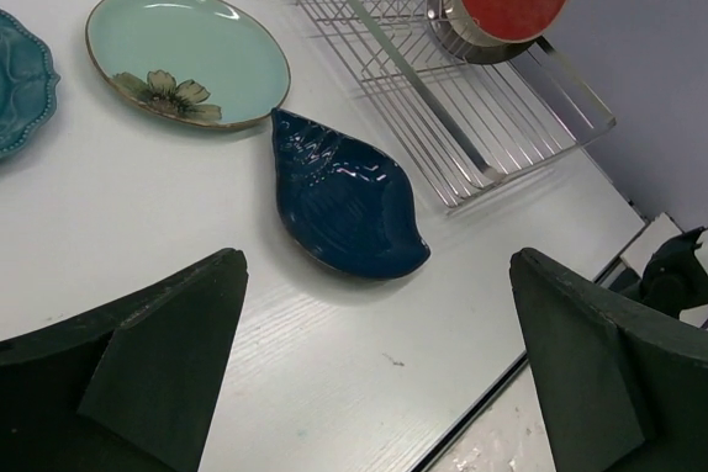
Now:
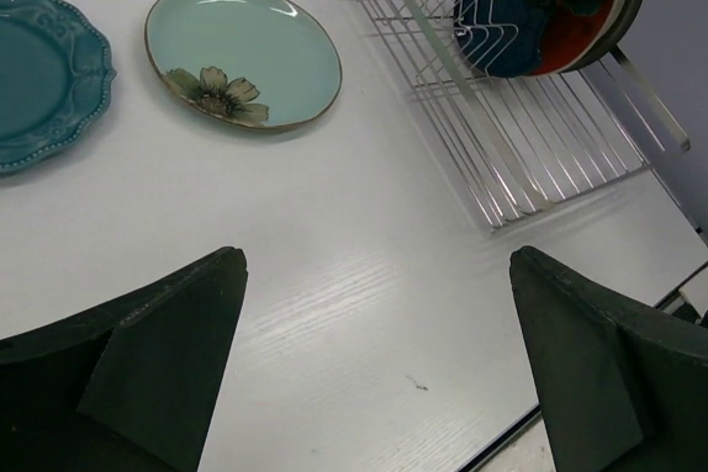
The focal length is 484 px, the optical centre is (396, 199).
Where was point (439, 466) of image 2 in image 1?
[423, 435]
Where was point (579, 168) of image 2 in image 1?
[519, 148]
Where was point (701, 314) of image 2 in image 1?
[640, 275]
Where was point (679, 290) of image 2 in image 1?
[620, 256]
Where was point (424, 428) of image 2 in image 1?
[405, 401]
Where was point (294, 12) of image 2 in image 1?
[236, 16]
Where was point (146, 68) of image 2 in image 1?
[90, 72]
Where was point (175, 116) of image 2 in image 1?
[125, 119]
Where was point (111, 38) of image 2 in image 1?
[51, 44]
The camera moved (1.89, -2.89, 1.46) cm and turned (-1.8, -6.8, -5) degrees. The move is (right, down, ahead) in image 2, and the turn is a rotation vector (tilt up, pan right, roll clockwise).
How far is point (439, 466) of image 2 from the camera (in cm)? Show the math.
Same point in image 1: (423, 435)
Lens distortion: small
With the camera's turn undone = (423, 435) rotated by (1.8, 6.8, 5) degrees = (460, 423)
Shift in y = 423 - 466 = -43 px
Pixels from centre = 423 - 199 = 224 px
Depth = (focal length * move down - pixels from centre * move ahead) / shift = (484 * (-2.89) - 224 * 1.46) / (-43) = (-1398.76 - 327.04) / (-43) = -1725.8 / (-43) = 40.1 cm
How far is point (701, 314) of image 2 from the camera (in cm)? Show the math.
Same point in image 1: (640, 275)
Lens distortion: small
With the camera's turn undone = (640, 275) rotated by (1.8, 6.8, 5) degrees = (708, 289)
Shift in y = 289 - 314 = -25 px
Pixels from centre = 289 - 199 = 90 px
Depth = (focal length * move down - pixels from centre * move ahead) / shift = (484 * (-2.89) - 90 * 1.46) / (-25) = (-1398.76 - 131.4) / (-25) = -1530.16 / (-25) = 61.2 cm
